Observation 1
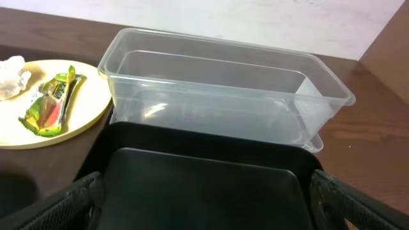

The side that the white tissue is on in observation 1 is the left.
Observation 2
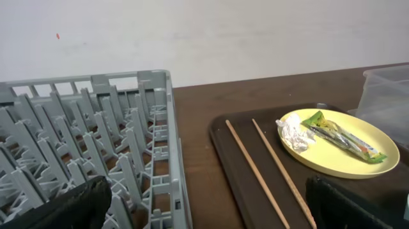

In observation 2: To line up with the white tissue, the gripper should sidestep right.
